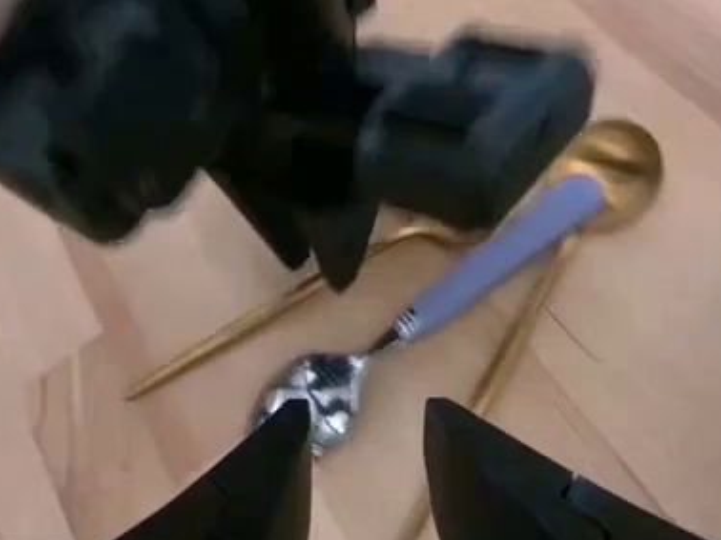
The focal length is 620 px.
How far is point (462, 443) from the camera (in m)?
0.086
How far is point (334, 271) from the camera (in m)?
0.223
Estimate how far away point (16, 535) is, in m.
0.249
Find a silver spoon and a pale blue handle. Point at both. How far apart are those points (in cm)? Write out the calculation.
Silver spoon: at (319, 378), depth: about 23.7 cm
Pale blue handle: at (571, 203), depth: about 23.2 cm
Difference in the image plane: about 11.6 cm
Depth difference = 23.7 - 23.2 = 0.5 cm
Distance = sqrt(difference in the image plane^2 + depth difference^2) = sqrt(11.6^2 + 0.5^2) = 11.6 cm
